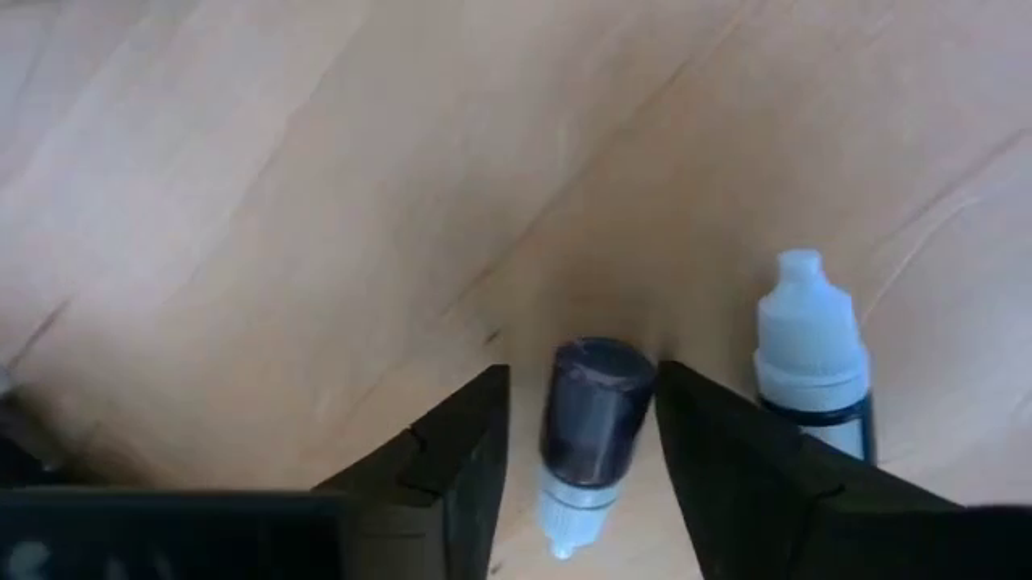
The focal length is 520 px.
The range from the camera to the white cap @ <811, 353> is 8.8 centimeters.
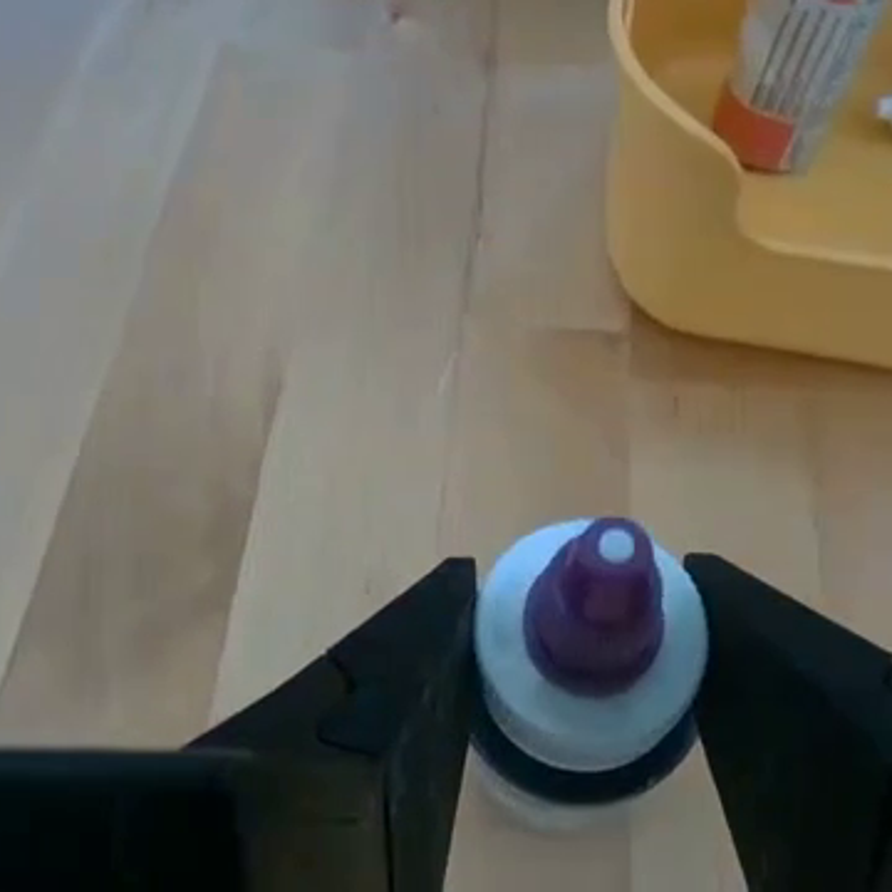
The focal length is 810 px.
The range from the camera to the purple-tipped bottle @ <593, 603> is 8.2 centimeters.
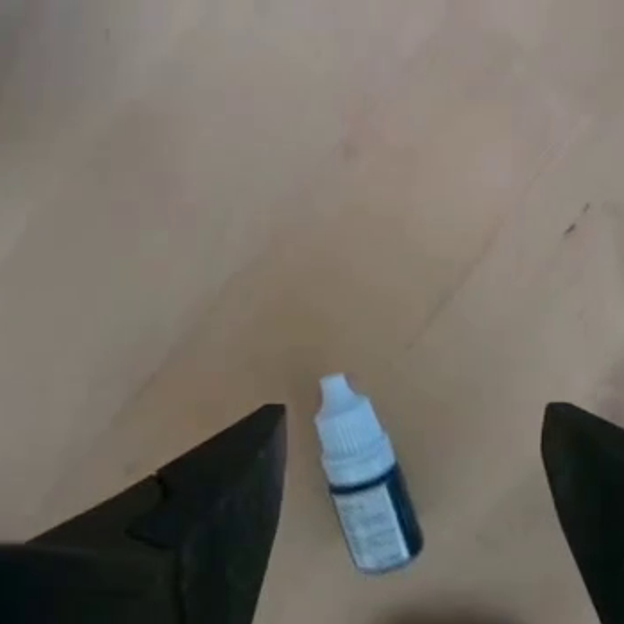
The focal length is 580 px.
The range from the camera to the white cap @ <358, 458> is 14.2 centimeters.
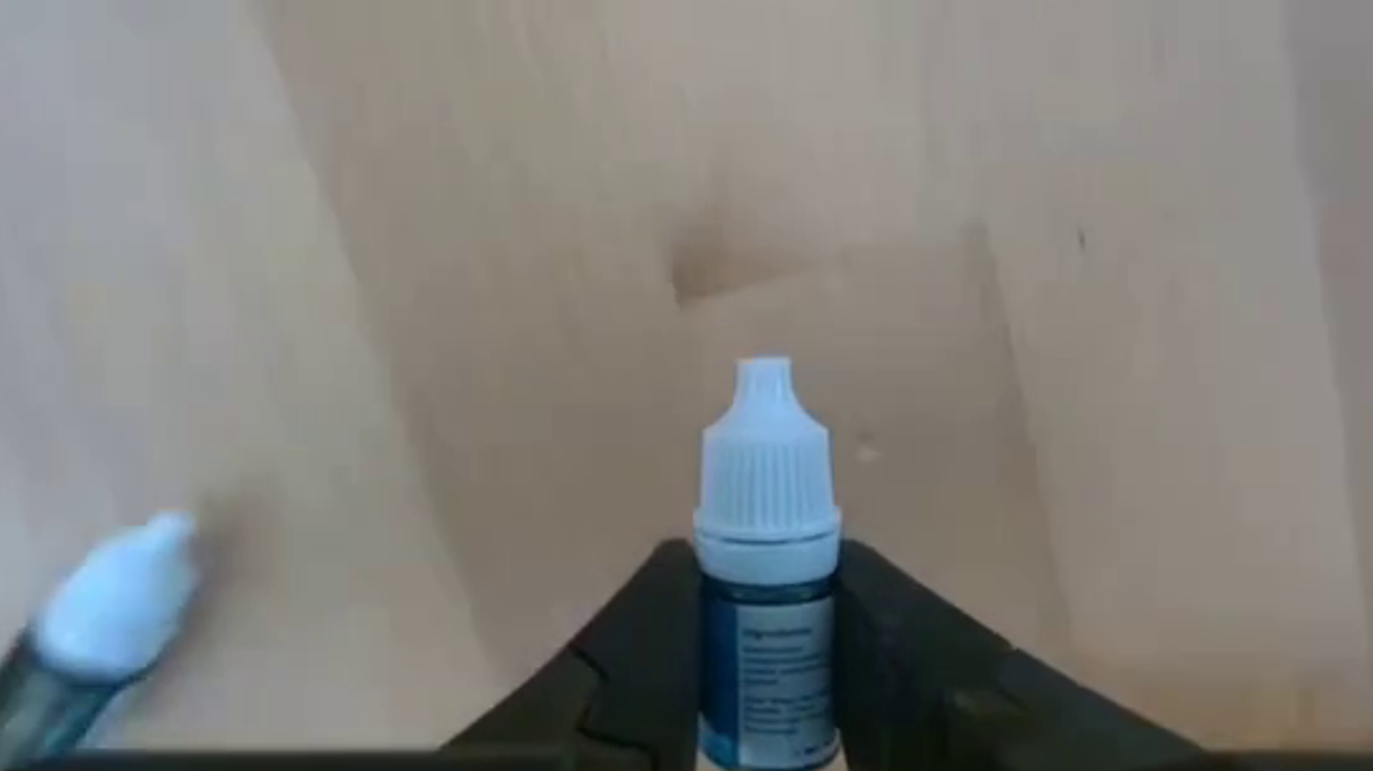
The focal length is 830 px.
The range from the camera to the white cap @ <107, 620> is 12.3 centimeters.
